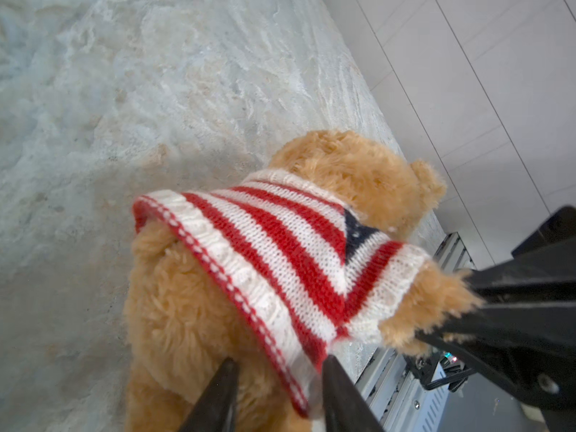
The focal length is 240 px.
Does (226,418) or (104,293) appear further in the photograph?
(104,293)

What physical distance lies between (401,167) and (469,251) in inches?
24.53

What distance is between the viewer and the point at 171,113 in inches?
10.50

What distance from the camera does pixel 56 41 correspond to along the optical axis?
0.22 metres

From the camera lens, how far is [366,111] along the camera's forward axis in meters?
0.57

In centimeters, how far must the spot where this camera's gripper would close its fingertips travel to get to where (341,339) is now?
3.3

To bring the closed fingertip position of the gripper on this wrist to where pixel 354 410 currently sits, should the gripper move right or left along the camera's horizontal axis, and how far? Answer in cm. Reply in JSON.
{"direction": "right", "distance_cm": 2.2}

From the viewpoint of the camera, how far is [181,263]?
92 millimetres

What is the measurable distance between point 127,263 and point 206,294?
5.74 inches

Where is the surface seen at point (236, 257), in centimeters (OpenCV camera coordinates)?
(-1.9, 1.4, 8.5)

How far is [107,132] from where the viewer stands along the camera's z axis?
0.723 feet

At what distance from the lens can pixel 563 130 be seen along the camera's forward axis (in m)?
0.48

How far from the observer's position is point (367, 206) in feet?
0.48

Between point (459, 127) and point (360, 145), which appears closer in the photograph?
point (360, 145)

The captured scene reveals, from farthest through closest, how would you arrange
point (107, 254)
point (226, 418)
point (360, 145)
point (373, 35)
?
1. point (373, 35)
2. point (107, 254)
3. point (360, 145)
4. point (226, 418)

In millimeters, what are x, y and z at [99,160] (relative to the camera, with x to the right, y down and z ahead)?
(-165, -46, 208)

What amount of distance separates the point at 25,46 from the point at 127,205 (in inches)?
5.97

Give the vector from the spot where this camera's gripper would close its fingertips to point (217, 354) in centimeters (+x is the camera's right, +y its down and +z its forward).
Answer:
(-2.2, -0.8, -0.4)

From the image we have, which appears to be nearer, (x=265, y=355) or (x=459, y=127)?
(x=265, y=355)

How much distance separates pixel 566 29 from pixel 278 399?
0.71 metres

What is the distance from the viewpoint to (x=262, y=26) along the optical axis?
432 mm

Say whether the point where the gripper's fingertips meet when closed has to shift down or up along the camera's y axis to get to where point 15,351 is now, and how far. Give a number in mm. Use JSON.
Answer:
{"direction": "down", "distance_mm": 23}

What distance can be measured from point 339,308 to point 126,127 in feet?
0.82

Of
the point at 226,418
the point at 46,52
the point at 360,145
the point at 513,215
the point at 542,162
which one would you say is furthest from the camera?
the point at 513,215

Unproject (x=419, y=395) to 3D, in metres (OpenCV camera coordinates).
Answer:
(0.189, 0.240, 0.340)

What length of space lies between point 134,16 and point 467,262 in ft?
2.57

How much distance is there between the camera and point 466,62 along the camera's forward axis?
0.54 m
